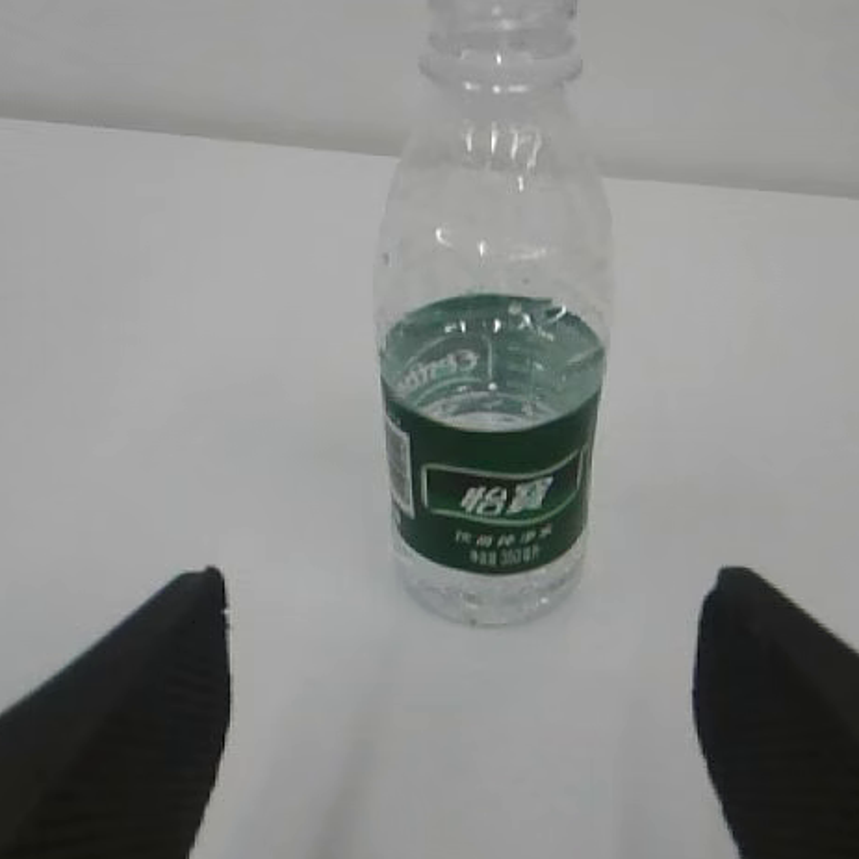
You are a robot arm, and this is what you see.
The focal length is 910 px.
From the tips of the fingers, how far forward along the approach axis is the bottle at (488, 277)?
7.9cm.
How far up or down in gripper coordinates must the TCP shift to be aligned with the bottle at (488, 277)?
Up by 2.2cm.
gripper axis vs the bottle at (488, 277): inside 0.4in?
No.
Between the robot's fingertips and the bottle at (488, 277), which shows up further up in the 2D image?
The bottle at (488, 277).
